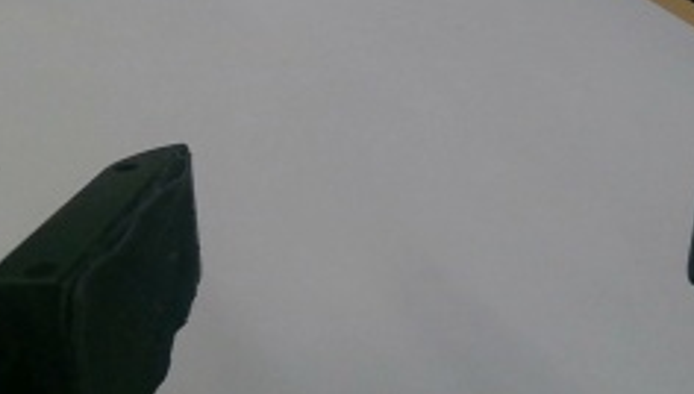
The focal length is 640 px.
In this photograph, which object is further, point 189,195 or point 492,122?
point 492,122

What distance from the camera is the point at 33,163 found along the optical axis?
0.205 m

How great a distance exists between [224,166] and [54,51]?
0.084 metres

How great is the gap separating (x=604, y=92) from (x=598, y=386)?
0.555 ft

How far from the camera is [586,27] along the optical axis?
356 millimetres

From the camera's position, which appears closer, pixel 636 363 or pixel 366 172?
pixel 636 363

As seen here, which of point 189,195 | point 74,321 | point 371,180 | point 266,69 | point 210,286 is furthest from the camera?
point 266,69

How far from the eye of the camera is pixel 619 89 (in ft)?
1.033

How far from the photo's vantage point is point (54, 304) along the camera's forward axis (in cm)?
6.4

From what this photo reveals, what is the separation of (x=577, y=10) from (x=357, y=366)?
0.282 m

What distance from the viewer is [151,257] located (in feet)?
0.269

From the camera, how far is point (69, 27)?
254 millimetres

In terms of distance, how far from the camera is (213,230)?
20.2cm

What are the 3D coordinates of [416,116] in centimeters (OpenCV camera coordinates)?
(2.9, -3.4, 26.4)

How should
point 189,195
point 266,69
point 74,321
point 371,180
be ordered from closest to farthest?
point 74,321 < point 189,195 < point 371,180 < point 266,69

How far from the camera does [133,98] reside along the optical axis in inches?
9.24

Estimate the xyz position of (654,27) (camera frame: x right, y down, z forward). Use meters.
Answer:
(0.190, -0.104, 0.376)

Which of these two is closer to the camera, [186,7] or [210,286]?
[210,286]

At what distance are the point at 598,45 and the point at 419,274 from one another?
21.1 cm

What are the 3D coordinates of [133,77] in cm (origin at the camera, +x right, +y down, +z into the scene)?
(-8.0, -4.5, 24.2)

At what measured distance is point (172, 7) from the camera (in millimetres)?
279

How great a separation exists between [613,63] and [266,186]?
0.712 ft

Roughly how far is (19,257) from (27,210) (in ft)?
0.452
